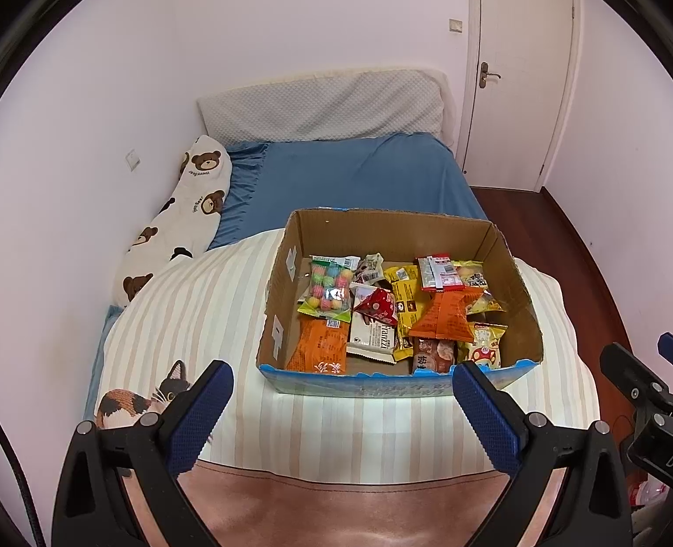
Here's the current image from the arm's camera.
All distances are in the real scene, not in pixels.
Operator: So how far is pixel (308, 133) from pixel (207, 473)? No need to be exact.
Robot: 1.7 meters
Operator: Would you say the striped duvet at (200, 310) is behind the white biscuit pack at (375, 339), depth-wise, from the camera's view? Yes or no?
Robot: yes
Operator: Depth to pixel (207, 205), please. No need to be exact.
Robot: 1.2 meters
Operator: How far from the camera would you say pixel (342, 405) is? No need to be exact.
Robot: 0.3 meters
Operator: What's the distance from my viewpoint to pixel (207, 473)? No need to be exact.
Robot: 0.3 meters
